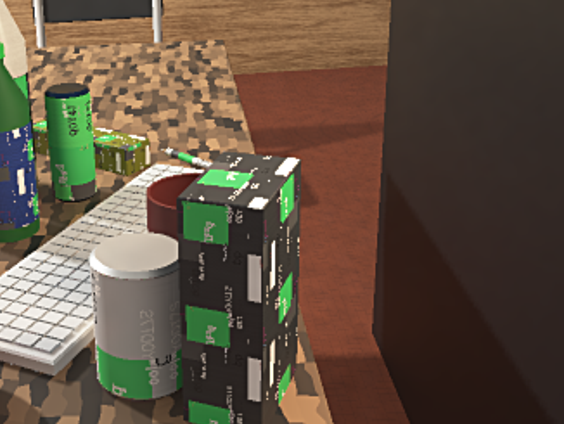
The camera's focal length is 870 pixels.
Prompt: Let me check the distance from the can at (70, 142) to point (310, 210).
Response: Roughly 184.0 cm.

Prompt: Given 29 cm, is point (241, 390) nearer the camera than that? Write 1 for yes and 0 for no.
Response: 0

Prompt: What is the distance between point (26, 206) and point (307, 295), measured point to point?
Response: Roughly 143.8 cm.

